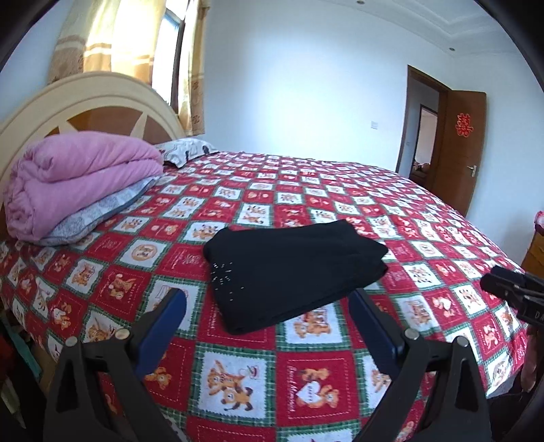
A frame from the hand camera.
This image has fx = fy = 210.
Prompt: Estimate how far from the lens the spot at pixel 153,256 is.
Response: Approximately 33.1 cm.

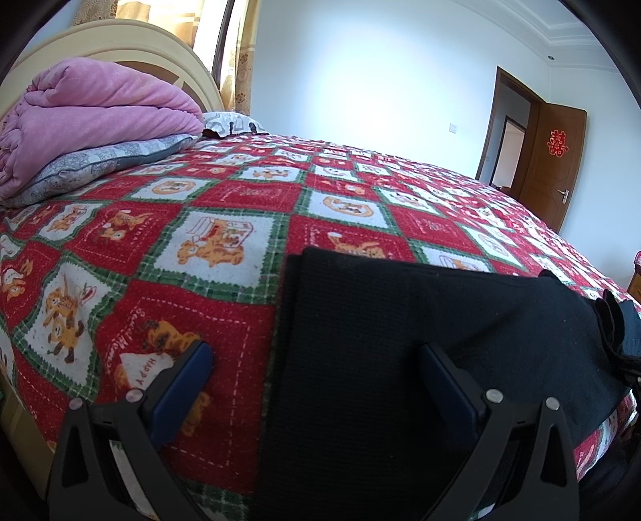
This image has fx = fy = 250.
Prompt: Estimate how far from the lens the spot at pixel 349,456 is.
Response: Approximately 6.8 cm.

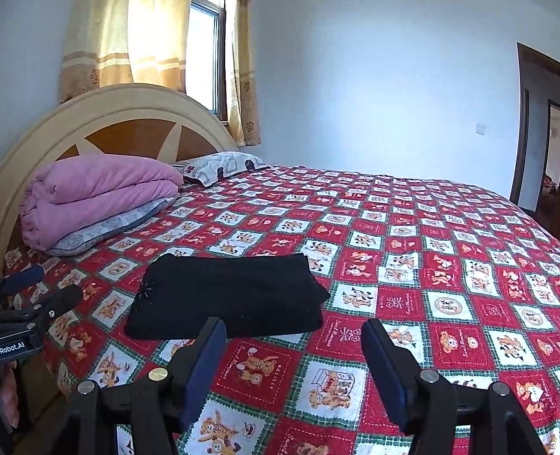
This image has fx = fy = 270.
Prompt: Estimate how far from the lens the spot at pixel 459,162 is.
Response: Approximately 195.7 cm.

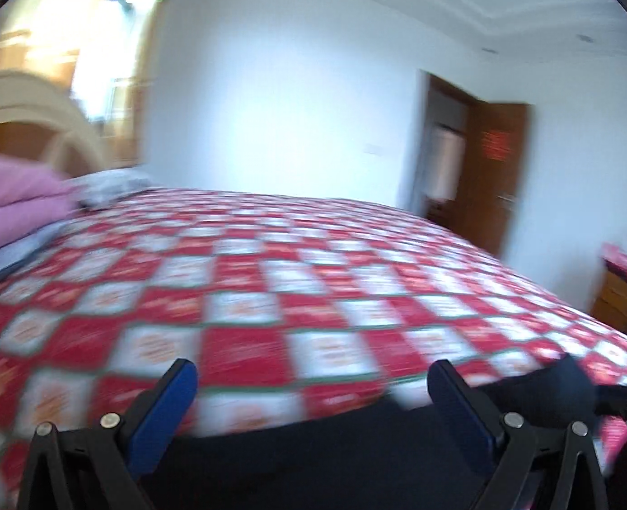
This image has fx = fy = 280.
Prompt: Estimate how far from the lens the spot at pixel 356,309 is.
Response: Approximately 42.3 cm.

